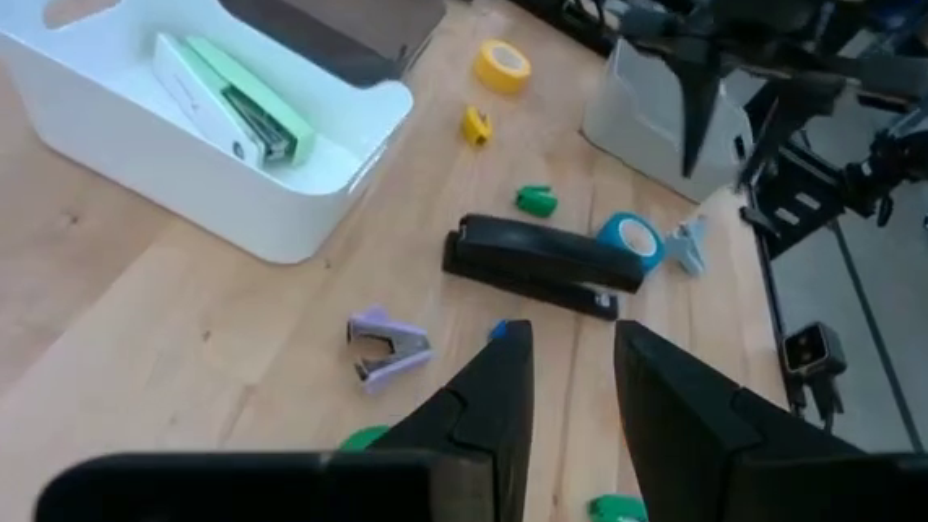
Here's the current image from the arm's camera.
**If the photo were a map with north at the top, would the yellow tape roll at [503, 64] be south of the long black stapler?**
no

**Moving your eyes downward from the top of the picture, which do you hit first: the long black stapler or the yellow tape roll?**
the yellow tape roll

